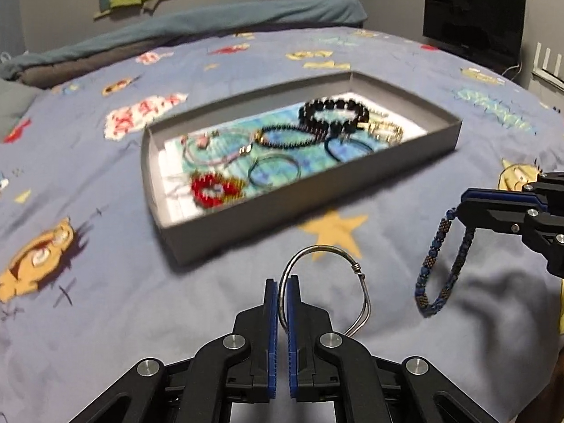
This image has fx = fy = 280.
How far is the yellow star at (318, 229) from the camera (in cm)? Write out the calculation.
Actual span ≈ 4.0 cm
Opposite edges: (297, 226), (353, 235)
Apparent span = sqrt((353 - 297)^2 + (235 - 226)^2) = 57 px
Distance = focal length * actual span / apparent span = 280 * 4.0 / 57 = 19.6 cm
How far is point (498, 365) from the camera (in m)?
0.13
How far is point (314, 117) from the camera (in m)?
0.30
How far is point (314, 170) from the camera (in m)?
0.24
